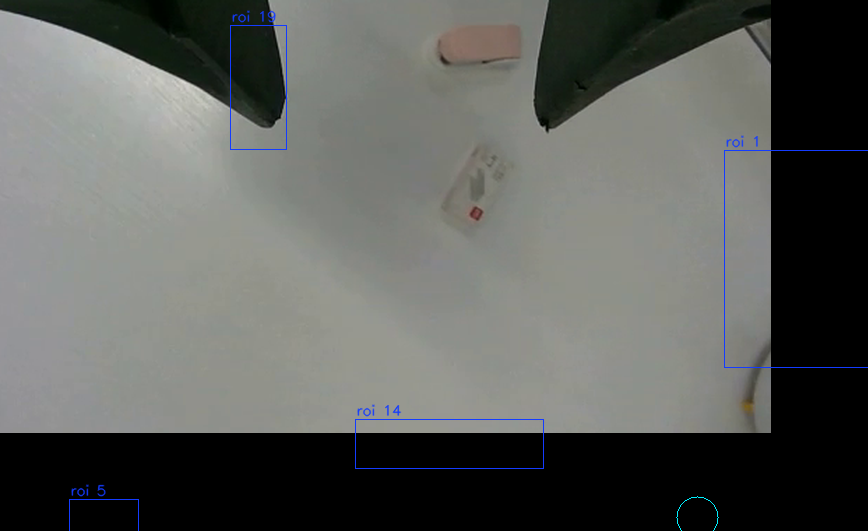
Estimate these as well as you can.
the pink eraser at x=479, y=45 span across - 1.0 inches.
